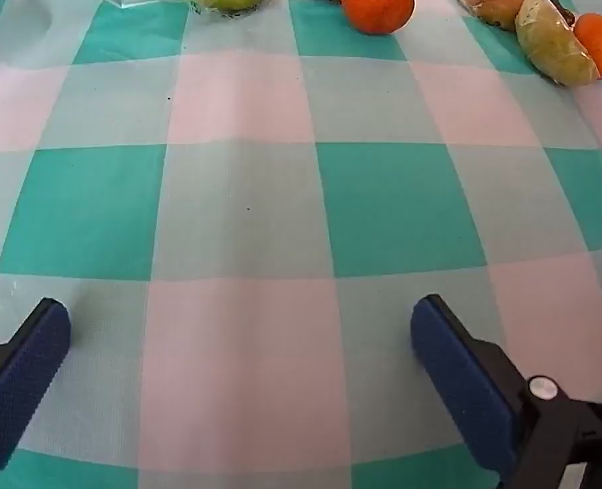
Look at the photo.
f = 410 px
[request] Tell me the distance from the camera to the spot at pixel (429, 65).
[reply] 0.190 m
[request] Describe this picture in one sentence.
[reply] Two dark blue gripper fingers reach in over a green, grey and pink checked cloth, with some fruit-like items along the far edge.
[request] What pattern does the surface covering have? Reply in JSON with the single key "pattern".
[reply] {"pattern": "checked"}
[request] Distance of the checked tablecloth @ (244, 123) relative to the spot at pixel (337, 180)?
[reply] 0.043 m
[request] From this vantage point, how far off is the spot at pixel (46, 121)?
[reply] 0.145 m
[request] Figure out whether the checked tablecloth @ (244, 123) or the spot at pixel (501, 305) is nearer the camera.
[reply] The spot at pixel (501, 305)
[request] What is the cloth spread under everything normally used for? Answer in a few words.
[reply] Covering a table
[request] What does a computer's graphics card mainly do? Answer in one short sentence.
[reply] It produces the images shown on the screen.
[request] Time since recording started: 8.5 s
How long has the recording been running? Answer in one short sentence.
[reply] The recording has been running for 8.5 seconds.
